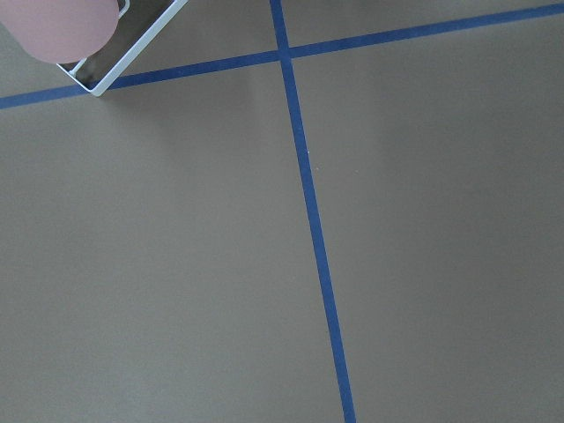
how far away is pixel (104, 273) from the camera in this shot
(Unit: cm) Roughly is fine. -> Roughly 37 centimetres.
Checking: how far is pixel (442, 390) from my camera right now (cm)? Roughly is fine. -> 37 centimetres from the camera.
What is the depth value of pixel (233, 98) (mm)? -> Roughly 375 millimetres.
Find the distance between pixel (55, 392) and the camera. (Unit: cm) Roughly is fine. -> Maybe 37 centimetres.
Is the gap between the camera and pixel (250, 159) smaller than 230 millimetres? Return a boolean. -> false
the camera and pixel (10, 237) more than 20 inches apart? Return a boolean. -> false
